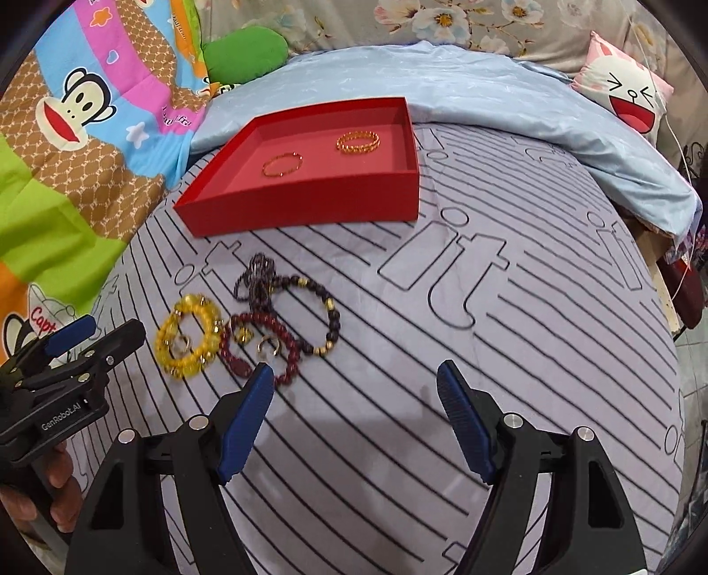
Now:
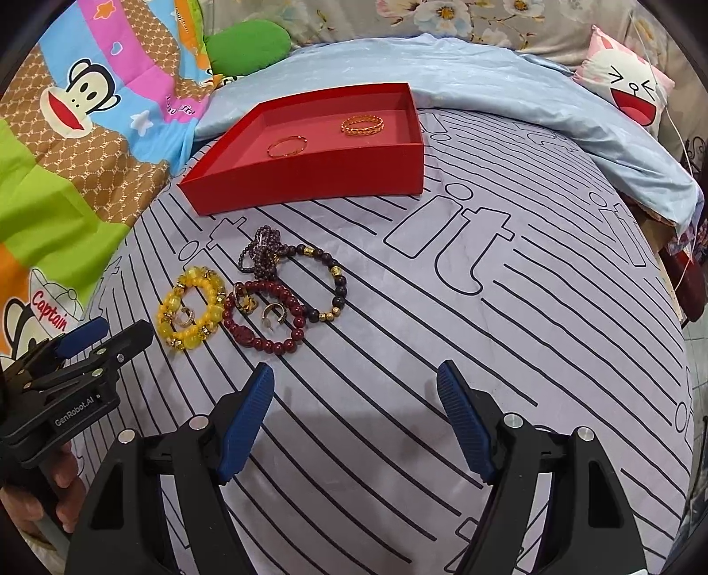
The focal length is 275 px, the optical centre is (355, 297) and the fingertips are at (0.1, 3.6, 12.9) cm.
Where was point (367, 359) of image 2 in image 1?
[362, 394]
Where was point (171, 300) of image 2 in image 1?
[168, 327]
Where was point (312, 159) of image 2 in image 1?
[306, 185]
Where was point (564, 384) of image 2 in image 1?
[555, 417]
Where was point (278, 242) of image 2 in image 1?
[273, 271]
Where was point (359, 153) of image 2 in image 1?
[355, 180]
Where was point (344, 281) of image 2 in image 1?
[337, 315]
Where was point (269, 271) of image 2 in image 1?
[263, 304]
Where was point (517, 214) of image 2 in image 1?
[513, 240]
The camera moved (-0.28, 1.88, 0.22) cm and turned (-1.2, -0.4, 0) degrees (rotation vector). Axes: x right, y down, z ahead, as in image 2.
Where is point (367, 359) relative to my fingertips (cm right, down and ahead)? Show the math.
Match in image 1: (362, 394)
Lens distortion: too large to triangulate
Estimated depth ~ 15.5 cm
Right of the camera = (x - centre x) * depth / focal length = (367 - 355) * 15.5 / 275 = 0.7 cm
Down from the camera = (y - centre y) * depth / focal length = (359 - 297) * 15.5 / 275 = 3.5 cm
Offset = (right, down, depth) - fingertips = (0.7, 3.5, 15.5) - (0.1, 3.6, 12.9) = (0.6, -0.1, 2.6) cm
Between the fingers? no
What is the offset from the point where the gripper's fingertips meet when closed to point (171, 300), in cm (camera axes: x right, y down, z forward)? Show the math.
Match in image 1: (168, 327)
Lens distortion: too large to triangulate
Estimated depth ~ 19.4 cm
Right of the camera ~ -15.5 cm
Down from the camera ~ 0.3 cm
Offset = (right, down, depth) - fingertips = (-15.5, 0.3, 19.4) - (0.1, 3.6, 12.9) = (-15.6, -3.3, 6.5) cm
Between the fingers? no
